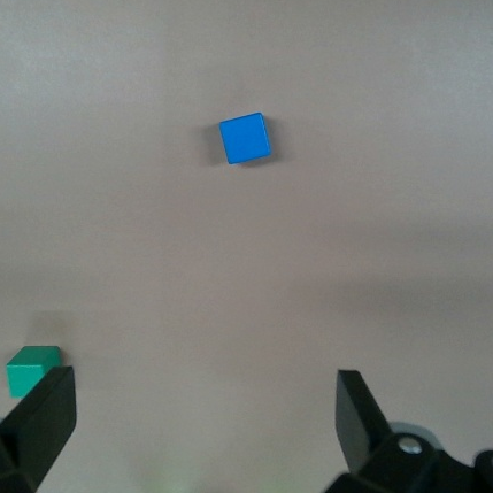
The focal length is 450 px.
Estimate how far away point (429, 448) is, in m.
0.104
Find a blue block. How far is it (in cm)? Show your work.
Position in the image: (245, 139)
Opposite edges: (224, 143), (266, 133)
Size in pixels = √((266 − 224)² + (143 − 133)²) = 43 px
True size ≈ 4.9 cm
Distance = focal length × true size ÷ size in pixels = 450 × 4.9 ÷ 43 = 51.3 cm
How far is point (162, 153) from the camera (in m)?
0.558
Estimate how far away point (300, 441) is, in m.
0.652
